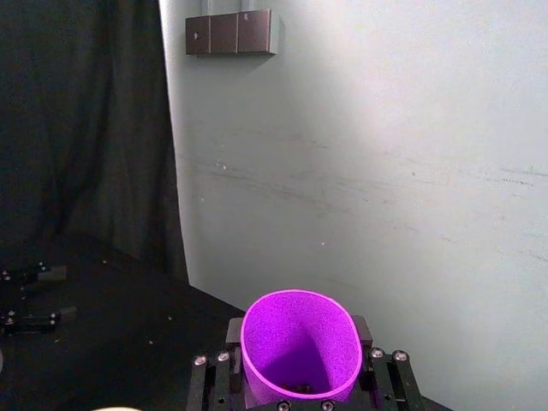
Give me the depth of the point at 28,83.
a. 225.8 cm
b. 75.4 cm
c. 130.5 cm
b.
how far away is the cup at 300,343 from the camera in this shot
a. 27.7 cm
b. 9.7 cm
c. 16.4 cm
c.
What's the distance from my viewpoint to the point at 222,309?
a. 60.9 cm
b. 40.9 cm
a.
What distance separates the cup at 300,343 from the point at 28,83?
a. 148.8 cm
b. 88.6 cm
b.
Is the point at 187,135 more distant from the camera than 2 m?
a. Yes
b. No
b.
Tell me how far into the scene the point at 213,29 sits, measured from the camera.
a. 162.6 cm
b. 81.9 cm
b.
